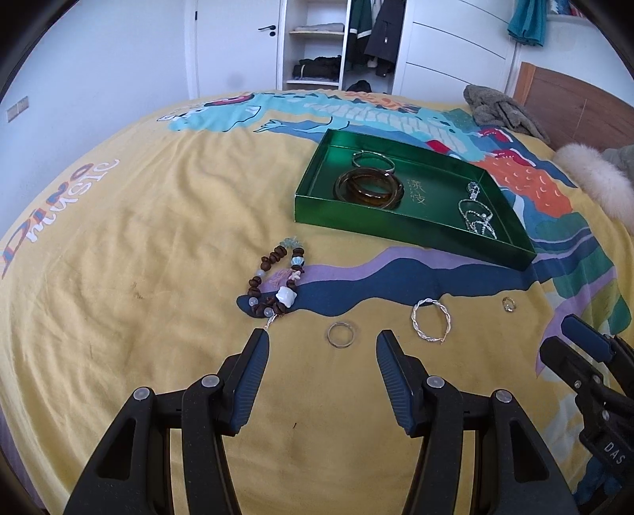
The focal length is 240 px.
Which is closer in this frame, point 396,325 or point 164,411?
point 164,411

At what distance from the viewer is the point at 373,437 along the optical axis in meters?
0.132

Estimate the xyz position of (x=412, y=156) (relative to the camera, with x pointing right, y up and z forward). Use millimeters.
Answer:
(157, 198, 371)

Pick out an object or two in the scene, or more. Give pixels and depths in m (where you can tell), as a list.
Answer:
- green tray (356, 225): 0.243 m
- small ring (508, 304)
- thin silver bangle (372, 160)
- plain ring (340, 335)
- twisted silver bangle (431, 320)
- brown bead bracelet (275, 283)

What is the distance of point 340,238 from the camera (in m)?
0.242

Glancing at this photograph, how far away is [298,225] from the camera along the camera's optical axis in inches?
9.88

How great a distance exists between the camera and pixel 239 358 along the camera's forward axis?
0.098 meters

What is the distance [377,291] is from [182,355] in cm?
16.8

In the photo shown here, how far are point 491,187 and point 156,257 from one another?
497mm

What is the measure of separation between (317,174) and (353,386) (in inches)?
10.48

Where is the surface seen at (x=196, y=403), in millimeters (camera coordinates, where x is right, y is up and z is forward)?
(-41, -44, 64)

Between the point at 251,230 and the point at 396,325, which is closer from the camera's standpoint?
the point at 396,325

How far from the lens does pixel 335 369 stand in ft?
0.537

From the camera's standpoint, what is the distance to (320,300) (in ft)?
0.649

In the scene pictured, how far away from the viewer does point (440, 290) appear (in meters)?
0.210

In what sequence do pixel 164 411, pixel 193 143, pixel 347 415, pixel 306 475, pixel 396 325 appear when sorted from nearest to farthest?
pixel 164 411
pixel 306 475
pixel 347 415
pixel 396 325
pixel 193 143

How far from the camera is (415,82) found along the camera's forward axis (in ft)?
3.526

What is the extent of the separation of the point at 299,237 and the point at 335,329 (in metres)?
0.102
